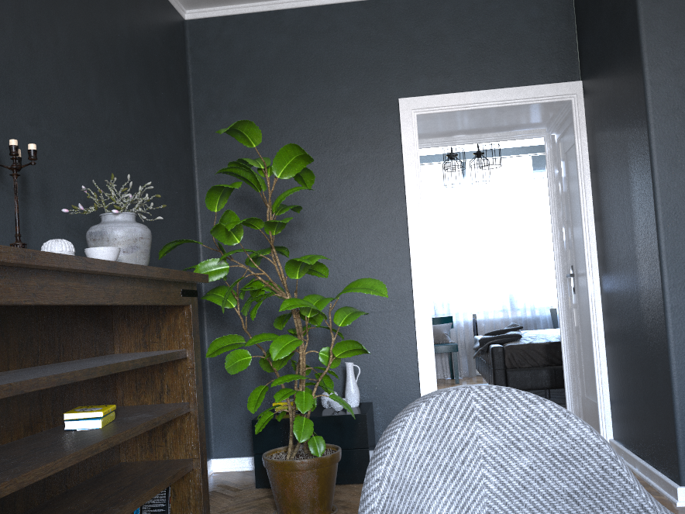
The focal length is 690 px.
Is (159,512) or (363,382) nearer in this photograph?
(159,512)

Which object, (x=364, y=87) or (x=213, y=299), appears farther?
(x=364, y=87)

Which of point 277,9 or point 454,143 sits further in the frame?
point 454,143

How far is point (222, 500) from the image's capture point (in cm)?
365

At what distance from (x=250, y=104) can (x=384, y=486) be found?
3.76m

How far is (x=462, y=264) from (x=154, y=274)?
666 centimetres

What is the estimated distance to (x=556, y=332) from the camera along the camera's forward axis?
6443 mm

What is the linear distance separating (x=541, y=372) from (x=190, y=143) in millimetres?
3482

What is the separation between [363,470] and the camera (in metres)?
3.75

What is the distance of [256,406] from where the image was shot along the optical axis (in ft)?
11.3

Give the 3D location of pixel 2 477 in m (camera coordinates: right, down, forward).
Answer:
(-0.84, 0.54, 1.70)

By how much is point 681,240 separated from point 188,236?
2785 millimetres

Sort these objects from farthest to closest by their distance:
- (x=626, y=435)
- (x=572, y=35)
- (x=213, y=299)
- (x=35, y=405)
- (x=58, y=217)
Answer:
(x=572, y=35)
(x=626, y=435)
(x=213, y=299)
(x=58, y=217)
(x=35, y=405)

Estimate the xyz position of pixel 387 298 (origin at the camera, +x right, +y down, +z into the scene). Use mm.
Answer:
(287, 265, 4330)

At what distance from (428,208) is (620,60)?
5.41m

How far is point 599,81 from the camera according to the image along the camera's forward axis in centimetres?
386

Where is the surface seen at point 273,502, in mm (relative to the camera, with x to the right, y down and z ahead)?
(-359, 1271, 3529)

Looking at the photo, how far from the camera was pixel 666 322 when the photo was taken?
3050 mm

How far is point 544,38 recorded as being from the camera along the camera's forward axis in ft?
14.2

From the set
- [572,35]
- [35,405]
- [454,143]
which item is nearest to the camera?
[35,405]

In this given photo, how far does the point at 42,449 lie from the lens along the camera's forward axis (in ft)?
6.81

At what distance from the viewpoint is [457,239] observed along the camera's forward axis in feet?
28.8

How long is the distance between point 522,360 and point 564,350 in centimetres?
93
